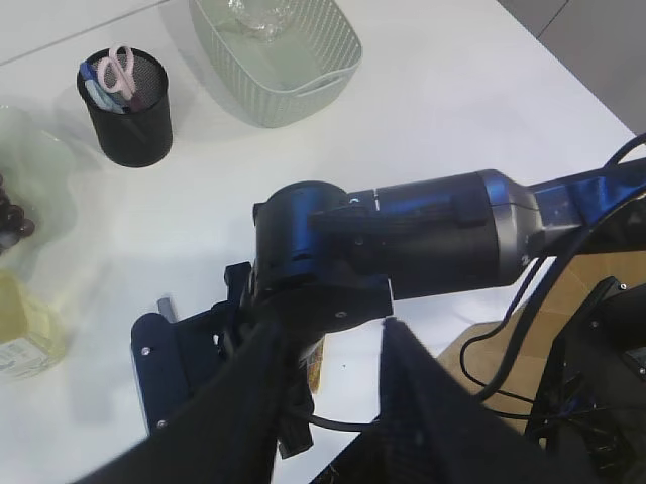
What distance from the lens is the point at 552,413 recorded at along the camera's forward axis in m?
0.564

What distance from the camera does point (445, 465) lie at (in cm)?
6.5

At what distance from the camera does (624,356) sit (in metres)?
0.565

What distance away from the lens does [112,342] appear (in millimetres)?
492

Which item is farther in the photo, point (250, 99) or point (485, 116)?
point (485, 116)

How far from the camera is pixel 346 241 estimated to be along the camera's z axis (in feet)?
0.809

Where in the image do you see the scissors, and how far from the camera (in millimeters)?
(123, 68), 517 millimeters

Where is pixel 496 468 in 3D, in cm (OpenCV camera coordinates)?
(2.2, 3.1, 6.4)

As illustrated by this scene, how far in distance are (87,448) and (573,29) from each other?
1370mm

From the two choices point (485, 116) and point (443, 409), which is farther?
point (485, 116)

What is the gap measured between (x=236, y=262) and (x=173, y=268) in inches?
2.65

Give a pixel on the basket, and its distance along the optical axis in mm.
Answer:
[292, 59], 677 mm

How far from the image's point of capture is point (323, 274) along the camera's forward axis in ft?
0.780

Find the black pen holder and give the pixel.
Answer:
(127, 116)

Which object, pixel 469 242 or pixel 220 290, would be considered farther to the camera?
pixel 220 290

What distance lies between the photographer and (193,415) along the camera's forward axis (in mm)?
79

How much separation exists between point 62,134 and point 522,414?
24.78 inches

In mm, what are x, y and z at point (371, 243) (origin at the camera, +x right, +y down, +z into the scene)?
(24, 9, 246)

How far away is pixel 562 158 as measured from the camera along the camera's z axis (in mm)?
715

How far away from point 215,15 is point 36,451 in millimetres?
528

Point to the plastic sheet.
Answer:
[257,13]
